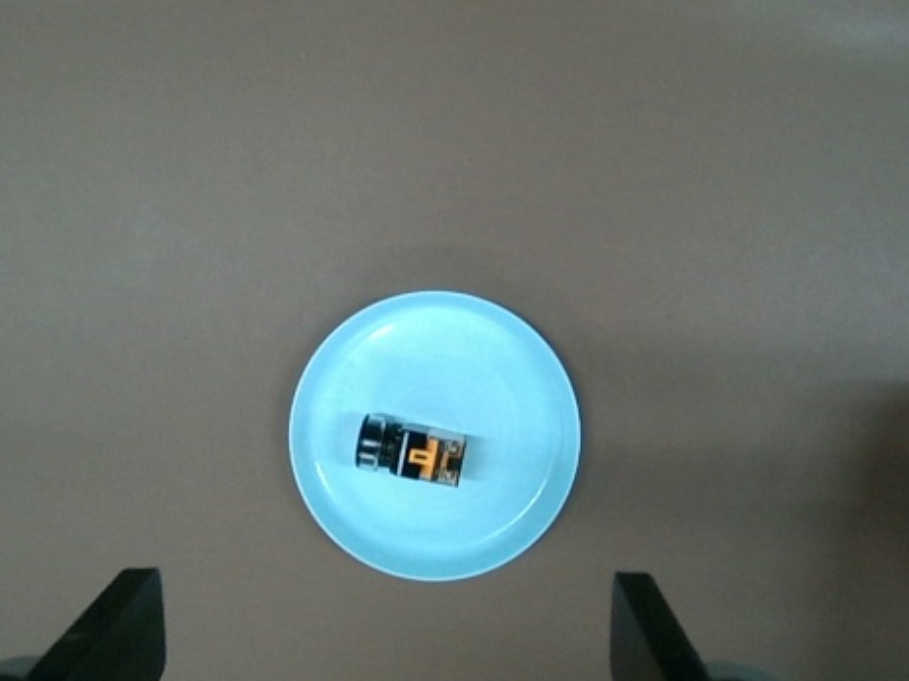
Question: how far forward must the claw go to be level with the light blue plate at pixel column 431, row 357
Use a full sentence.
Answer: Along the tool axis, the light blue plate at pixel column 431, row 357 sits beyond the tool tip by 33.8 centimeters.

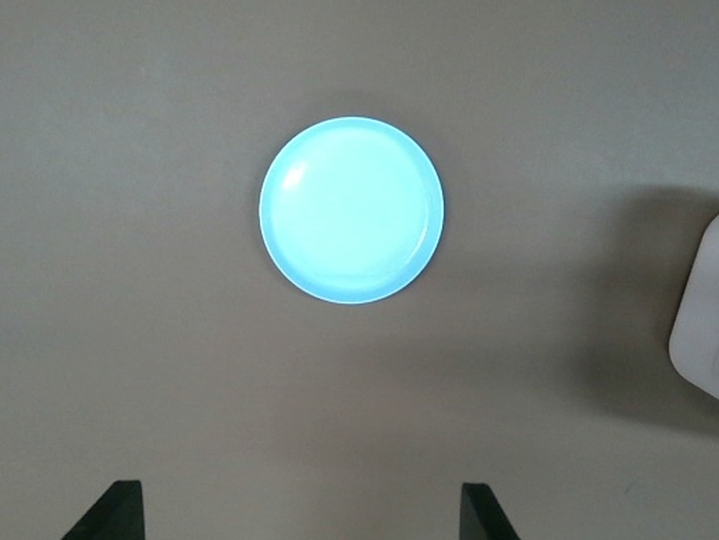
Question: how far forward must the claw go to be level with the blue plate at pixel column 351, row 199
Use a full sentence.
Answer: Along the tool axis, the blue plate at pixel column 351, row 199 sits beyond the tool tip by 40.5 centimeters.

